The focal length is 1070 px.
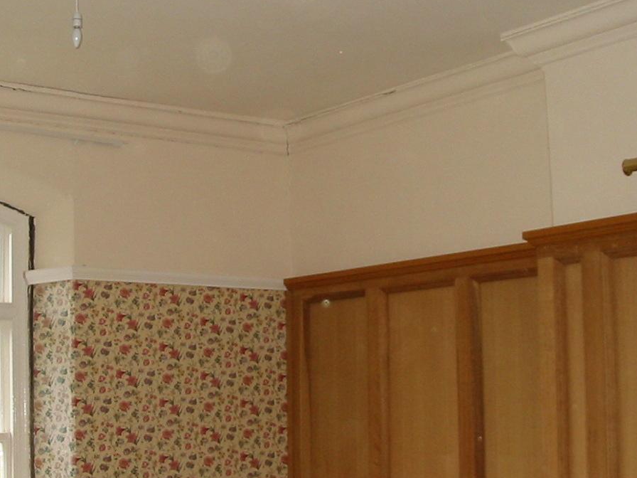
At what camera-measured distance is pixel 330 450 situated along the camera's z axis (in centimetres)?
551

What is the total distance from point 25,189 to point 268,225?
137 centimetres

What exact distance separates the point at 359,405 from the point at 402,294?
64 centimetres

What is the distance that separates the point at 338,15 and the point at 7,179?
6.18 feet

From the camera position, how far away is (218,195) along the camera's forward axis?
572 centimetres

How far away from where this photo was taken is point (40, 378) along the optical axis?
5175 mm

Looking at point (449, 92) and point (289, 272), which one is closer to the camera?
point (449, 92)

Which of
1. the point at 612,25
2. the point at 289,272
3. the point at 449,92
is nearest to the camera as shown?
the point at 612,25

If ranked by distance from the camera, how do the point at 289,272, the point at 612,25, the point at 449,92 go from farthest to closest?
1. the point at 289,272
2. the point at 449,92
3. the point at 612,25

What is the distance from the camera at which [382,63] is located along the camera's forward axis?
4.83 meters

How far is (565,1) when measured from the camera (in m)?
4.12

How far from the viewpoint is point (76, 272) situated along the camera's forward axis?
5076mm

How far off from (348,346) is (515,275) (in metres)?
1.16

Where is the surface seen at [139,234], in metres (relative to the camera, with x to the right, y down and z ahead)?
(-0.90, -0.02, 5.38)

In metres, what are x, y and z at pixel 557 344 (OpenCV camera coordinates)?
(0.90, 0.40, 4.04)

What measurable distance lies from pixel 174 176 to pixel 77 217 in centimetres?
61

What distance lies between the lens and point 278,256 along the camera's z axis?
5.90 m

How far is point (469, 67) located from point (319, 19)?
0.93 meters

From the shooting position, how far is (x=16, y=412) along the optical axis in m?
5.11

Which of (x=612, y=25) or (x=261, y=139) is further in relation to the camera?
(x=261, y=139)

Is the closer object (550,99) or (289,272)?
(550,99)

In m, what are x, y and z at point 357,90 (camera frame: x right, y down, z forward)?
(0.19, -0.73, 5.27)

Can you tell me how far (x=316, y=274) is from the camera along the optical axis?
5644mm
